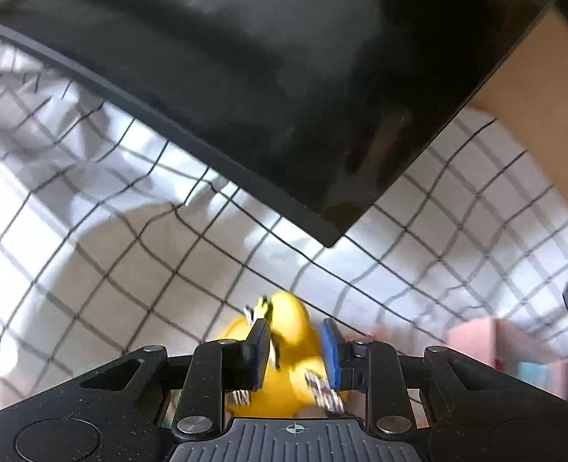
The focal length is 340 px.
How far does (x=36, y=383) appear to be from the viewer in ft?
0.521

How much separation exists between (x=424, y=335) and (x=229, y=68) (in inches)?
11.09

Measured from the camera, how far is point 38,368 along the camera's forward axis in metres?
0.163

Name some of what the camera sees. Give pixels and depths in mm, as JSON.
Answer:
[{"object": "glossy black panel", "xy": [248, 82], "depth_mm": 162}, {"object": "white checked cloth", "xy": [44, 226], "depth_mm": 171}]

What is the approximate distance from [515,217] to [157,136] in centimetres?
33.7

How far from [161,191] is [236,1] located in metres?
0.152

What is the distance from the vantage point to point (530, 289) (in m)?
0.296

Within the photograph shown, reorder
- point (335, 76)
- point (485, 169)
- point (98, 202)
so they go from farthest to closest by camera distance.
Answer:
1. point (485, 169)
2. point (98, 202)
3. point (335, 76)

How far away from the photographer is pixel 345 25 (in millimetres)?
127

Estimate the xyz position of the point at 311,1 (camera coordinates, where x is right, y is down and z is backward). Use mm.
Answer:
(11, -102, -124)

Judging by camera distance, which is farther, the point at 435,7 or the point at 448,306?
the point at 448,306

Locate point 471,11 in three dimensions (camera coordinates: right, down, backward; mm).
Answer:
(78, -94, -103)

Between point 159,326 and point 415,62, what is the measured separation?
0.218m

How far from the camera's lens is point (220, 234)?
26.0 centimetres

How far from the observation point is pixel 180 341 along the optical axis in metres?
0.217

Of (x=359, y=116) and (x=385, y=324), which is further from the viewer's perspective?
(x=385, y=324)

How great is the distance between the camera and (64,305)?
0.597 ft

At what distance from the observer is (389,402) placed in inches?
2.59
